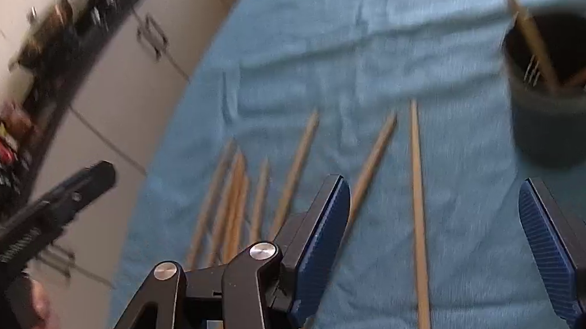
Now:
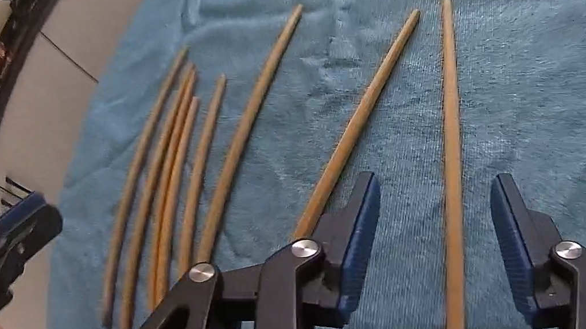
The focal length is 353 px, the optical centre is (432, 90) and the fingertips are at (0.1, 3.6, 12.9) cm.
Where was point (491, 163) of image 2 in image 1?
[442, 206]
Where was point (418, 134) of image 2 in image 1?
[398, 192]
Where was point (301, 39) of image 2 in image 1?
[320, 136]
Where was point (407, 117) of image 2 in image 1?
[391, 183]
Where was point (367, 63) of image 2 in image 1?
[364, 149]
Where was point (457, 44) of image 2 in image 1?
[421, 133]
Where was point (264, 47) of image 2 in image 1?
[294, 141]
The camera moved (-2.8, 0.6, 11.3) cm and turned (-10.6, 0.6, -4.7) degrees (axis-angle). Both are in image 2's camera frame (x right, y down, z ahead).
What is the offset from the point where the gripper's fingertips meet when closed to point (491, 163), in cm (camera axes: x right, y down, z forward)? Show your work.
Match in image 1: (442, 206)
Lens distortion: small
Corrected for the turn = (442, 206) rotated by (10.6, -0.6, 4.7) degrees = (431, 137)
Parallax in x = 431 - 491 = -60 px
Pixels from centre = 431 - 432 = -1 px
Depth = (focal length * move right - pixels from centre * move ahead) / parallax = (353 * (-2.8) - (-1) * 11.3) / (-60) = (-988.4 - (-11.3)) / (-60) = -977.1 / (-60) = 16.3 cm
Right of the camera = (x - centre x) * depth / focal length = (491 - 432) * 16.3 / 353 = 2.7 cm
Down from the camera = (y - centre y) * depth / focal length = (163 - 90) * 16.3 / 353 = 3.4 cm
Offset = (right, down, depth) - fingertips = (2.7, 3.4, 16.3) - (0.1, 3.6, 12.9) = (2.6, -0.2, 3.4) cm
Between the fingers? no
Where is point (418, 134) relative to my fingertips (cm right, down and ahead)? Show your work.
Match in image 1: (398, 192)
Lens distortion: small
Corrected for the turn = (398, 192) rotated by (10.6, -0.6, 4.7) degrees = (390, 121)
Parallax in x = 390 - 418 = -28 px
Pixels from centre = 390 - 432 = -42 px
Depth = (focal length * move right - pixels from centre * move ahead) / parallax = (353 * (-2.8) - (-42) * 11.3) / (-28) = (-988.4 - (-474.6)) / (-28) = -513.8 / (-28) = 18.3 cm
Right of the camera = (x - centre x) * depth / focal length = (418 - 432) * 18.3 / 353 = -0.7 cm
Down from the camera = (y - centre y) * depth / focal length = (134 - 90) * 18.3 / 353 = 2.3 cm
Offset = (right, down, depth) - fingertips = (-0.7, 2.3, 18.3) - (0.1, 3.6, 12.9) = (-0.8, -1.3, 5.4) cm
Between the fingers? no
